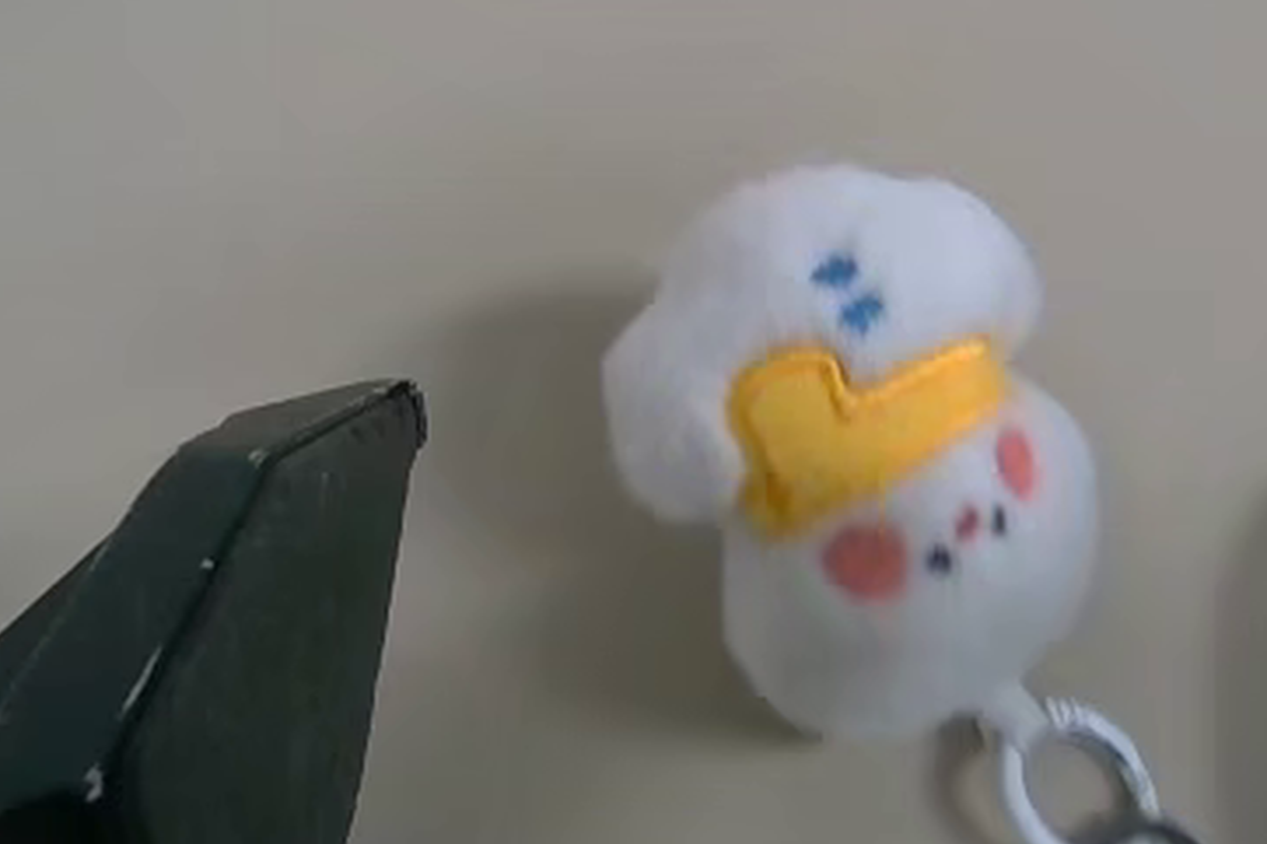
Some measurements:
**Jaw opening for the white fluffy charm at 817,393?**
45 millimeters.

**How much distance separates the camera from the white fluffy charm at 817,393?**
140 millimeters.

